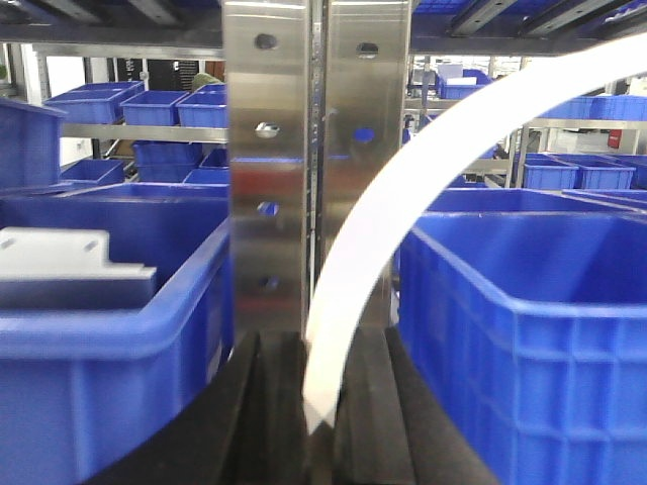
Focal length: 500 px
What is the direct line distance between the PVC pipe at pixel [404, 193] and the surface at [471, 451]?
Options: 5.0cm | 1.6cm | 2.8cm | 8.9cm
5.0cm
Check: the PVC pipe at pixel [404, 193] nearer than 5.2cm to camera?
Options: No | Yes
No
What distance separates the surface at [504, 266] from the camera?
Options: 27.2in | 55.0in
27.2in
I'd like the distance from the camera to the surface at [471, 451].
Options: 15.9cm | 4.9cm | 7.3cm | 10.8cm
7.3cm
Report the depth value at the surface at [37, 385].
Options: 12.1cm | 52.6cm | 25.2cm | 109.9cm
25.2cm
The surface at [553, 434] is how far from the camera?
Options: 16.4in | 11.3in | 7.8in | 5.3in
11.3in
